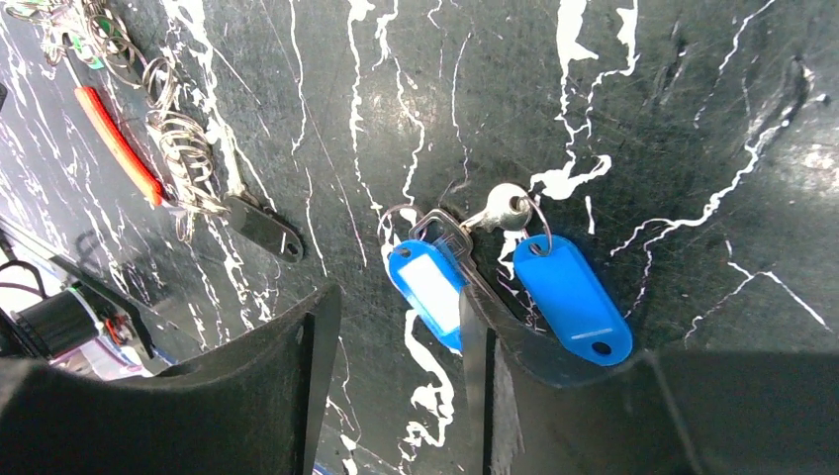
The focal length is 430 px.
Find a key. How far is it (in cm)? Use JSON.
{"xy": [505, 213], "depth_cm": 13.3}
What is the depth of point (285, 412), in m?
0.086
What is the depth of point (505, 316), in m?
0.110
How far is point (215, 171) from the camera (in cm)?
21.8
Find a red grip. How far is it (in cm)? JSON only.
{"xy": [135, 168], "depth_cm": 25.8}
